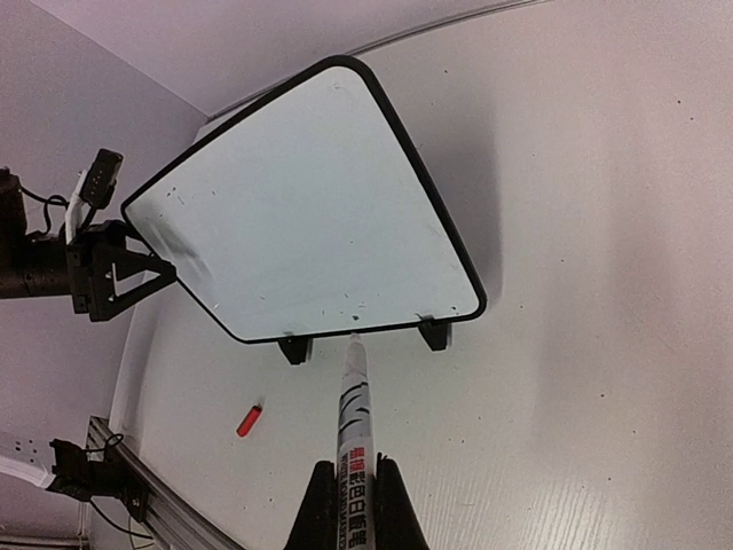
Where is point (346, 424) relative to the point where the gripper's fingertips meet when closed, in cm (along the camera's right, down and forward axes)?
(-0.6, -0.9, 1.4)

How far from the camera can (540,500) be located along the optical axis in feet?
0.779

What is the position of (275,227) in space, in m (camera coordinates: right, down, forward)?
(-0.062, -0.038, 0.291)

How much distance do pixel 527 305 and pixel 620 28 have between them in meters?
0.331

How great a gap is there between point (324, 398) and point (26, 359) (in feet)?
2.060

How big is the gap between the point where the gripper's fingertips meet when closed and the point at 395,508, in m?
0.024

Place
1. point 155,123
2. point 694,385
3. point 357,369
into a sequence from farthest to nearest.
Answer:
point 155,123, point 694,385, point 357,369

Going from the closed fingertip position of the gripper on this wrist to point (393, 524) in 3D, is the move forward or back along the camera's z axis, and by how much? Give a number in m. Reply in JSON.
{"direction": "back", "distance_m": 0.028}

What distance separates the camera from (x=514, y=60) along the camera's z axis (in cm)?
37.7

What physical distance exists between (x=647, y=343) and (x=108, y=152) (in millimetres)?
470

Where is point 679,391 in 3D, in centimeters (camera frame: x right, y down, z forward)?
(22.4, 7.9, 20.4)

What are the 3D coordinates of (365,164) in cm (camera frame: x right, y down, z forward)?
(0.5, -6.8, 23.0)

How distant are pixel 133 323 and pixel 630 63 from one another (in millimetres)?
904

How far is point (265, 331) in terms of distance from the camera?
16.11 inches

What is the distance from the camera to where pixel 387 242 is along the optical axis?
269mm

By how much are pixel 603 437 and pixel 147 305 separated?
29.91 inches

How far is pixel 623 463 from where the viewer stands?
21.2cm

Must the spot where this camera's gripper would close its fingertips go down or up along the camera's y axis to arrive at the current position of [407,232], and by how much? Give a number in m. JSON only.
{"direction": "up", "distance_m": 0.081}

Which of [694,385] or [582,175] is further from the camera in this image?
[582,175]

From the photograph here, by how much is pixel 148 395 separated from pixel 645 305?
27.68 inches

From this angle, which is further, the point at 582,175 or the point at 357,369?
the point at 582,175

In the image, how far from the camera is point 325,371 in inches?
15.43

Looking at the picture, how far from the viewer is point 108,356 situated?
705 mm

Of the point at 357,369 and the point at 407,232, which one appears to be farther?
the point at 407,232

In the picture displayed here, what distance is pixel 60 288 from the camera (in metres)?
0.300

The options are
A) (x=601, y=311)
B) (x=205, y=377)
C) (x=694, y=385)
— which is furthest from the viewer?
(x=205, y=377)

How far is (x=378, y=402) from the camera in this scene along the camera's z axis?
34.6 centimetres
